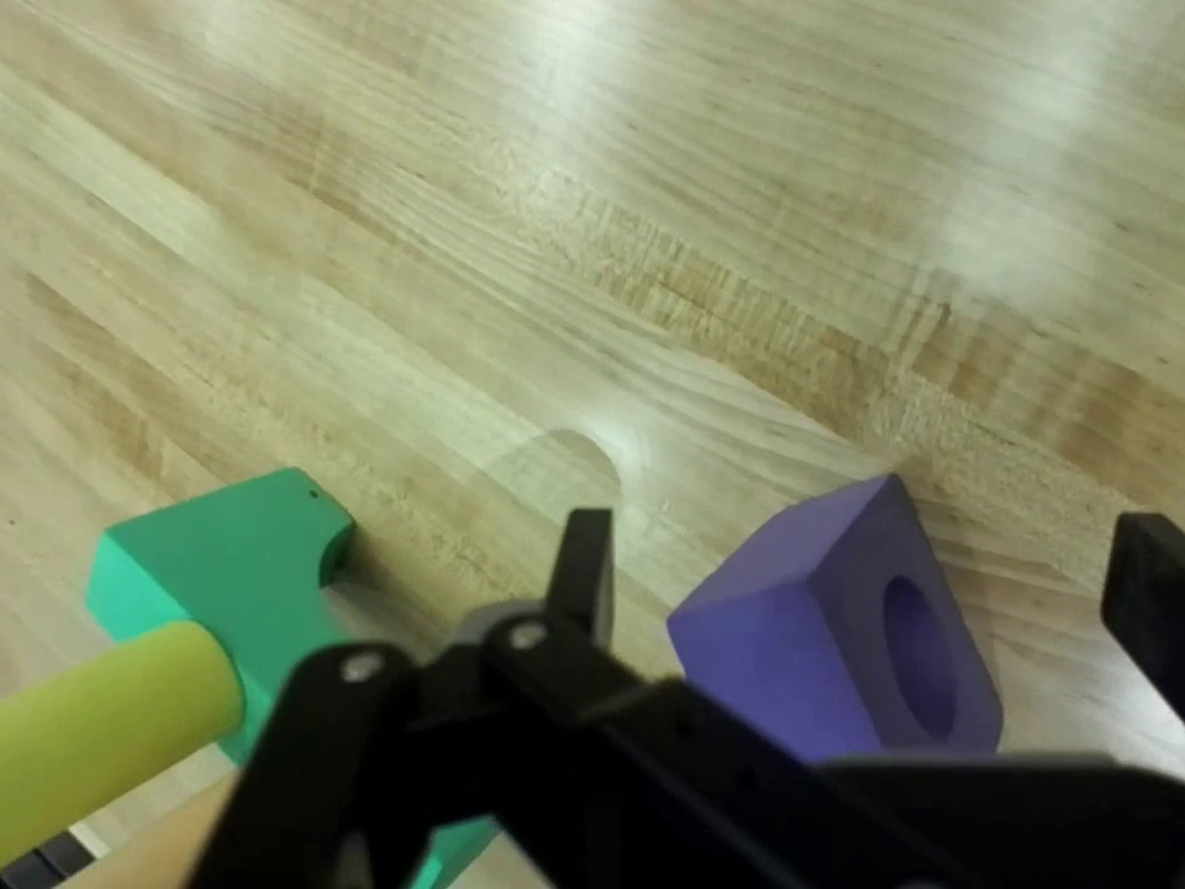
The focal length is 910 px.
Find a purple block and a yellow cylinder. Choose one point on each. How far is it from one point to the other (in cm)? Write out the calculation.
Purple block: at (819, 634), depth ≈ 18.0 cm
Yellow cylinder: at (38, 757), depth ≈ 22.3 cm
Gap in the image plane ≈ 19.0 cm
Depth gap = 22.3 − 18.0 = 4.3 cm
Distance = √(gap in the image plane² + depth gap²) = √(19.0² + 4.3²) = 19.5 cm
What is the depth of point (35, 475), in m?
0.435
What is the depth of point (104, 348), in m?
0.385
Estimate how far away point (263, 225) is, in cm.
32.6
